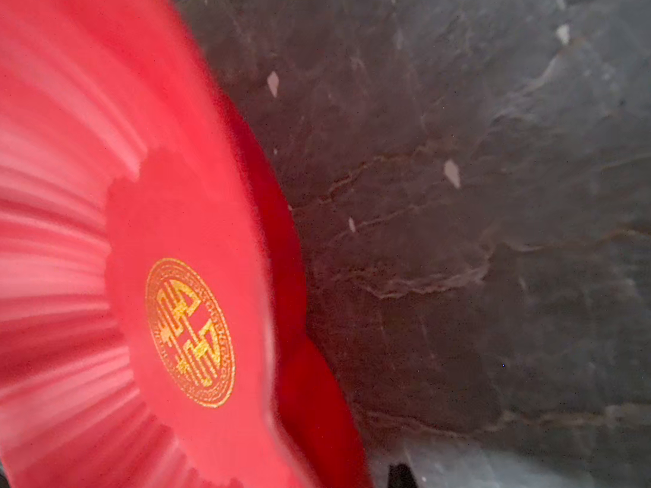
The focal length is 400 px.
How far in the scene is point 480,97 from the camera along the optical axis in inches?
3.37

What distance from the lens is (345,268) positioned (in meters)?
0.12

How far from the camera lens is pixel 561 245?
82mm

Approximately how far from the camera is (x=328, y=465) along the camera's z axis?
0.09 m

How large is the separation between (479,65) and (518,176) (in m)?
0.02

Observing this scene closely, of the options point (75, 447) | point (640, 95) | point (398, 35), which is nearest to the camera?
point (640, 95)

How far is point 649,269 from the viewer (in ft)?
0.24

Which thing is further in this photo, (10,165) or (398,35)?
(10,165)

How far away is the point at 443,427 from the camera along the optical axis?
110 millimetres

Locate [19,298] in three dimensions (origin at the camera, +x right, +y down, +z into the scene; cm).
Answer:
(-13.9, 2.4, 20.0)

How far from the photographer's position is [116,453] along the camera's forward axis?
0.20 m

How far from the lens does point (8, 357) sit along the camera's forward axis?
0.670 ft

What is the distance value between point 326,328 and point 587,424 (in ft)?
0.25

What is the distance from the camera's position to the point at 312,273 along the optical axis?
12.7cm

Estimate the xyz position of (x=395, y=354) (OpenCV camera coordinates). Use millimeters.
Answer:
(21, 30, 115)

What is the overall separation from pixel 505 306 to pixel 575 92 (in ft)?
0.15

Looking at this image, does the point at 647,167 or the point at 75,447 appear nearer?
the point at 647,167

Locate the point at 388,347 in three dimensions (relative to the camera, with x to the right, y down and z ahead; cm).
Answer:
(1.9, 2.9, 11.6)

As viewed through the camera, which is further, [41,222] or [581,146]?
[41,222]

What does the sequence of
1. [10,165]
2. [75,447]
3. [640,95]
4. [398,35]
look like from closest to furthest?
[640,95] → [398,35] → [10,165] → [75,447]

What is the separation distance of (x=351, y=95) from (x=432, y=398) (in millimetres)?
82

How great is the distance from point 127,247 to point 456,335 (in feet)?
0.45
